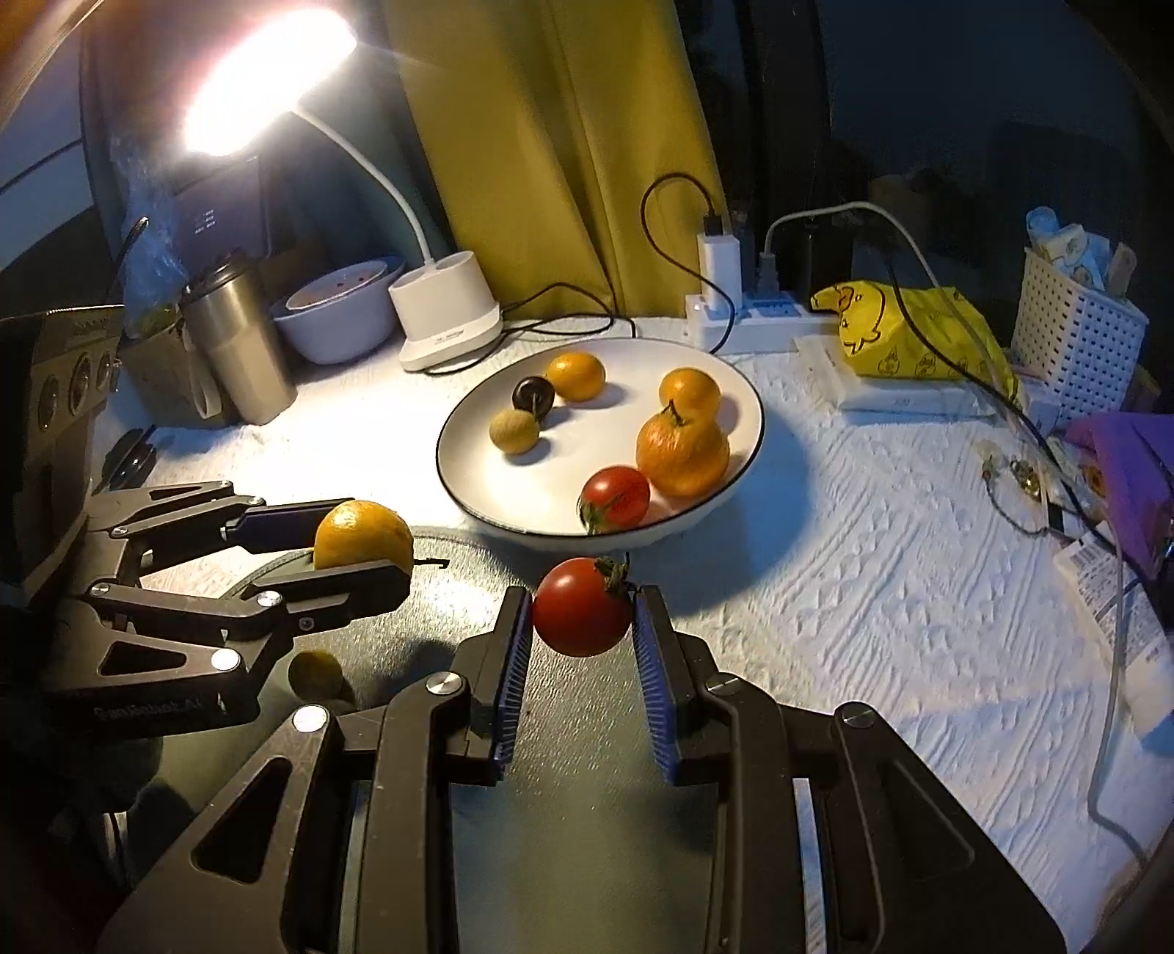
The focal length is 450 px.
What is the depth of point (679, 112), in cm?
24.1
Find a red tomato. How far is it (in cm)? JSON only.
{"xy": [580, 601], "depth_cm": 11.2}
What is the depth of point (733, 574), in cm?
18.5
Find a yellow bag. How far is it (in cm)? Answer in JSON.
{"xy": [878, 343], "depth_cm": 22.2}
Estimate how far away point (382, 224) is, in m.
0.369
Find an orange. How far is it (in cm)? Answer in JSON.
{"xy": [682, 459], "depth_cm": 19.7}
